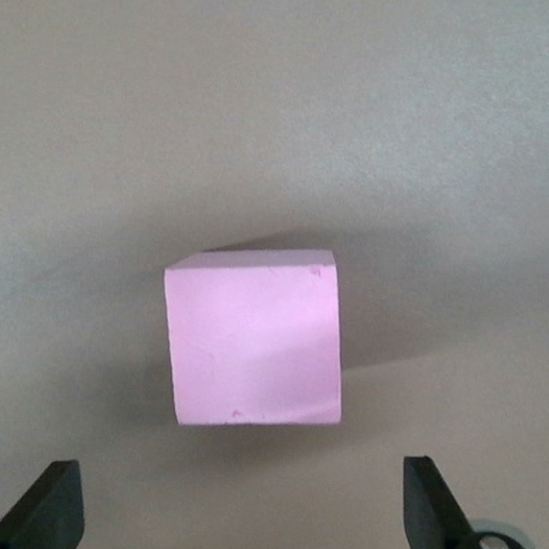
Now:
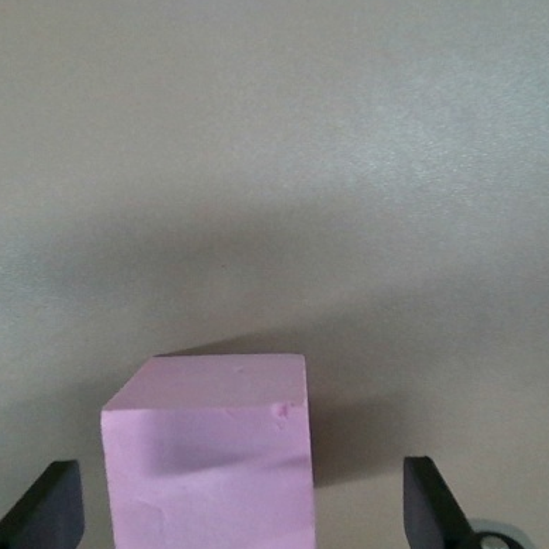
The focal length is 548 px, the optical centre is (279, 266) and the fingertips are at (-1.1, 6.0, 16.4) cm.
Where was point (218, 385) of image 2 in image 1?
[260, 261]
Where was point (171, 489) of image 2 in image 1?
[221, 337]
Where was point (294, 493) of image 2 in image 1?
[324, 342]
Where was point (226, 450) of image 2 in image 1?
[268, 305]
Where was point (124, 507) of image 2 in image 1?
[182, 352]
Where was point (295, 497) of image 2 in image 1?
[325, 345]
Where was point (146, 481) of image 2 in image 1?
[200, 330]
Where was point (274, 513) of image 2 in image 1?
[307, 359]
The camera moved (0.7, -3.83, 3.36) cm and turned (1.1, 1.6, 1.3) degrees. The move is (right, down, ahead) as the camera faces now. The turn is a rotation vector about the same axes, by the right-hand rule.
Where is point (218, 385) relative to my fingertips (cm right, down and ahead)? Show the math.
Match in image 1: (260, 261)
Lens distortion: small
Without the rotation = (260, 261) rotated by (-1.1, -1.6, -1.3) degrees = (245, 272)
Shift in y = 272 - 385 = -113 px
Pixels from centre = 272 - 266 = 6 px
Depth = (focal length × move down - pixels from centre × move ahead) / shift = (548 × (-3.83) - 6 × 3.36) / (-113) = (-2098.84 - 20.16) / (-113) = -2119 / (-113) = 18.8 cm
Right of the camera = (x - centre x) × depth / focal length = (218 - 279) × 18.8 / 548 = -2.1 cm
Down from the camera = (y - centre y) × depth / focal length = (385 - 266) × 18.8 / 548 = 4.1 cm
From the fingertips = (right, down, depth) - fingertips = (-2.1, 4.1, 18.8) - (-1.1, 6.0, 16.4) = (-1.0, -1.9, 2.4) cm
Between the fingers? no
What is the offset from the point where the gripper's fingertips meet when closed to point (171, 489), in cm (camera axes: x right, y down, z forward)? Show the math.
Match in image 1: (221, 337)
Lens distortion: small
Without the rotation = (221, 337) rotated by (-1.1, -1.6, -1.3) degrees = (207, 349)
Shift in y = 349 - 489 = -140 px
Pixels from centre = 349 - 266 = 83 px
Depth = (focal length × move down - pixels from centre × move ahead) / shift = (548 × (-3.83) - 83 × 3.36) / (-140) = (-2098.84 - 278.88) / (-140) = -2377.72 / (-140) = 17.0 cm
Right of the camera = (x - centre x) × depth / focal length = (171 - 279) × 17.0 / 548 = -3.4 cm
Down from the camera = (y - centre y) × depth / focal length = (489 - 266) × 17.0 / 548 = 6.9 cm
From the fingertips = (right, down, depth) - fingertips = (-3.4, 6.9, 17.0) - (-1.1, 6.0, 16.4) = (-2.3, 0.9, 0.6) cm
Between the fingers? maybe
